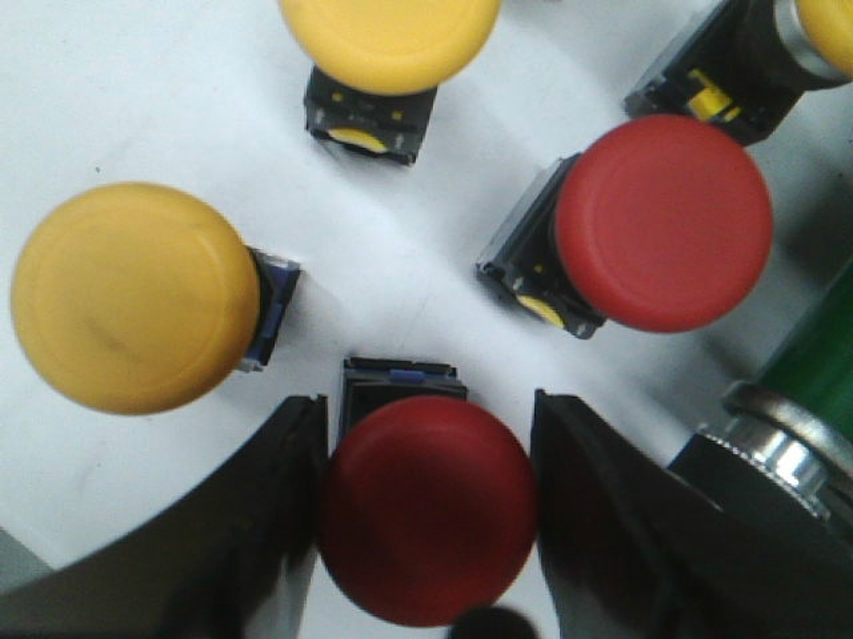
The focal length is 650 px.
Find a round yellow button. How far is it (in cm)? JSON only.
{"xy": [137, 296], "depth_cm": 10.4}
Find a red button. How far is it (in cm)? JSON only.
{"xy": [664, 216], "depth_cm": 11.3}
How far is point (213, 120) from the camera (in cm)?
17.9
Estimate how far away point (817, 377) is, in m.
0.126
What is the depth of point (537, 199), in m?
0.162
